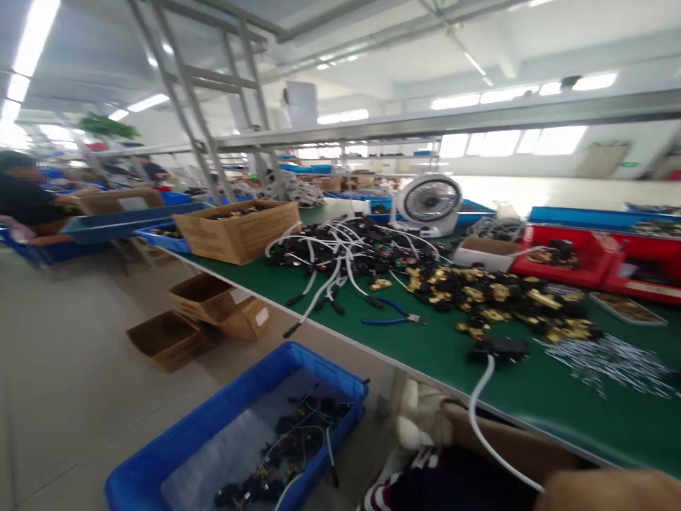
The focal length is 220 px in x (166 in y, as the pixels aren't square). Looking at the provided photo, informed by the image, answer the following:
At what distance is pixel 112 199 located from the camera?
121.3 centimetres

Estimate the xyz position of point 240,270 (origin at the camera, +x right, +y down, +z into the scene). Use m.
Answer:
(-0.321, 0.066, 0.742)

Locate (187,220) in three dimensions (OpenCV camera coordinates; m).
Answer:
(-0.430, -0.129, 0.665)

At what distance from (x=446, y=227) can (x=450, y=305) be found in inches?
21.16

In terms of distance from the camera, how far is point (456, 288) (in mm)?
466

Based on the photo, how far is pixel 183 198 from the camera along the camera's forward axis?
175.5 cm

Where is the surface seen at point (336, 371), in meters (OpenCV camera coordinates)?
(-0.012, 0.568, 0.797)

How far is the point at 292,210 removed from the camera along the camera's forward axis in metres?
0.83

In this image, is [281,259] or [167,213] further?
[167,213]

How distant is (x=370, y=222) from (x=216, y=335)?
1.06 metres

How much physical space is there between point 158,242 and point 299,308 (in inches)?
26.76

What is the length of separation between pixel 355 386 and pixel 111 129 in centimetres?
285.0

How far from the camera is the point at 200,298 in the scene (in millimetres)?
1060

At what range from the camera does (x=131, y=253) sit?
6.532ft

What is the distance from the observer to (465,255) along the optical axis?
57.8cm

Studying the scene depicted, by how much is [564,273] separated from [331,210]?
1.32 meters

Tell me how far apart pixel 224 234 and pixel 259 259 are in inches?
5.28

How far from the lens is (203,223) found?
638 mm

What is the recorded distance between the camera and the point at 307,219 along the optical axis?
1.50 metres
